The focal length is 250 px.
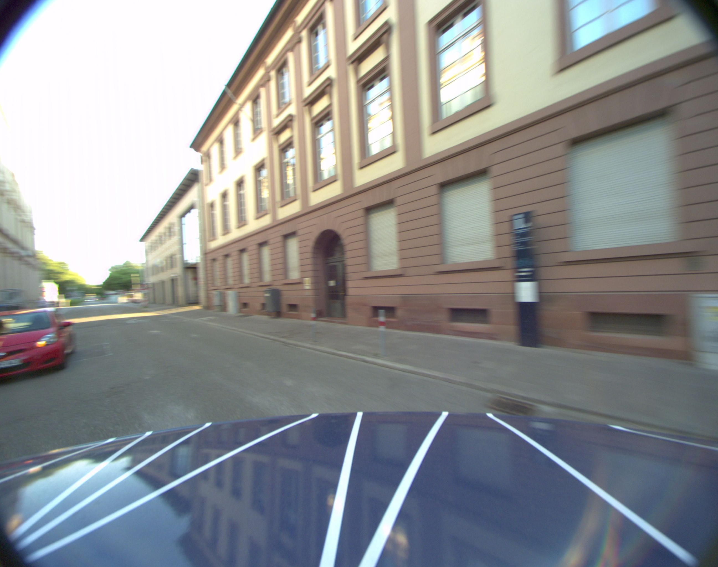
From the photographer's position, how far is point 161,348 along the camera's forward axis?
7951 millimetres

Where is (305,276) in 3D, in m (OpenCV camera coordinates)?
(-2.41, -0.42, 11.03)

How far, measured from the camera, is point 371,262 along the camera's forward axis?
8.66 meters

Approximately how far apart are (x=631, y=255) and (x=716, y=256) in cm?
86

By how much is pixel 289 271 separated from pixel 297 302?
1.83 metres

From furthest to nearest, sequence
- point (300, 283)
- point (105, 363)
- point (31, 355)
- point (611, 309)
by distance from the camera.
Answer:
point (300, 283) → point (105, 363) → point (31, 355) → point (611, 309)

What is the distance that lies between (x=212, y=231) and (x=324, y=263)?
44.8 feet

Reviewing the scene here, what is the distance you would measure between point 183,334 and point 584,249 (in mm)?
13268

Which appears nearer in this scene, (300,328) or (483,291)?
(483,291)

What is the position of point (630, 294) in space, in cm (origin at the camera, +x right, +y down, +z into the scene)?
(463, 14, 432)

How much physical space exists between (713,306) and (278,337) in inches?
379

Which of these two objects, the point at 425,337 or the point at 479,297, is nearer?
the point at 479,297

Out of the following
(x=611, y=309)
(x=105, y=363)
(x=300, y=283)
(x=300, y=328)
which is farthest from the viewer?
(x=300, y=283)

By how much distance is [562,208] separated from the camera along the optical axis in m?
4.87

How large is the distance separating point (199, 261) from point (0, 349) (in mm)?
18434

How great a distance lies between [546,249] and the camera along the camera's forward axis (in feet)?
16.7

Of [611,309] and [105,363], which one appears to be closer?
[611,309]

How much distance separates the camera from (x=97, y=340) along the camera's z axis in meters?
10.2

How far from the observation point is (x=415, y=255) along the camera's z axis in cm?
719

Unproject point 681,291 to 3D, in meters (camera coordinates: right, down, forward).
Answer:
(5.03, 0.08, 3.96)

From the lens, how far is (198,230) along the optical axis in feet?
71.1

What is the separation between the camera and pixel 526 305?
5119 mm

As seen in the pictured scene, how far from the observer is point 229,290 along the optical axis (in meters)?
17.3
